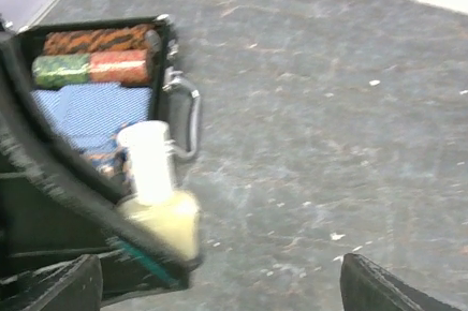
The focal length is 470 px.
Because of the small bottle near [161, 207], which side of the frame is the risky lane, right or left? left
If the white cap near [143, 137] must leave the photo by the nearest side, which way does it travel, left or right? left
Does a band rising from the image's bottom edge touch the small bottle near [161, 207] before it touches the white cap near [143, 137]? yes
